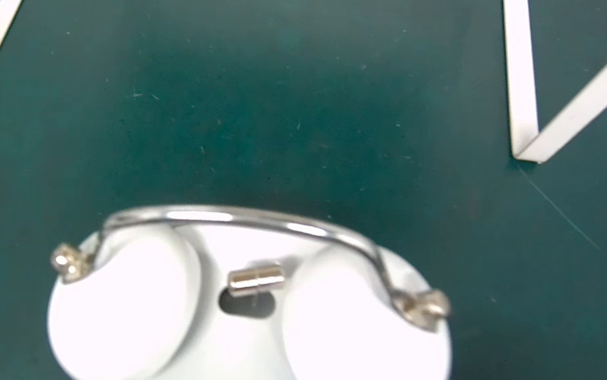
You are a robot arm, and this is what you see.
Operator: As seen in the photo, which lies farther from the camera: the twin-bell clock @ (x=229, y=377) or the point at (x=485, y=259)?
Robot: point at (x=485, y=259)
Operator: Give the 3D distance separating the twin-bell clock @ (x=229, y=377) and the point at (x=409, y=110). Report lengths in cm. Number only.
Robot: 18
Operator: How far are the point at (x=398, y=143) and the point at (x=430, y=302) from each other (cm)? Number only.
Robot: 14
